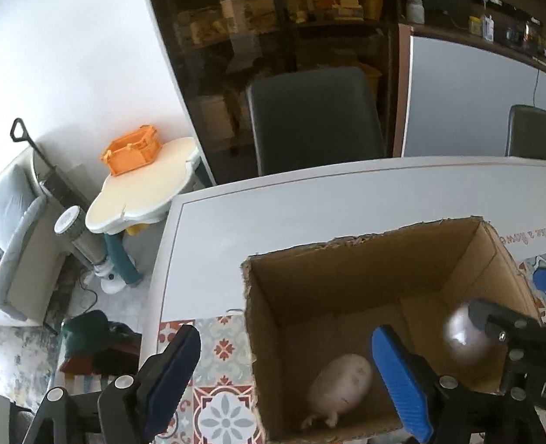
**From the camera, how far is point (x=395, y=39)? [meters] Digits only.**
0.763

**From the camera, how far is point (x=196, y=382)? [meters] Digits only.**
0.288

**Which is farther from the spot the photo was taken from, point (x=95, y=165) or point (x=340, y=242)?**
point (x=95, y=165)

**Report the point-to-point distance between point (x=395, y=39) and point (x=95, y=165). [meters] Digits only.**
1.730

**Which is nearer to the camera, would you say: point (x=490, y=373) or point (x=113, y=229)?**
point (x=490, y=373)

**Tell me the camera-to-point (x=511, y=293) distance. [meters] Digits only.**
0.163

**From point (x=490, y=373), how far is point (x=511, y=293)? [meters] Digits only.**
0.099

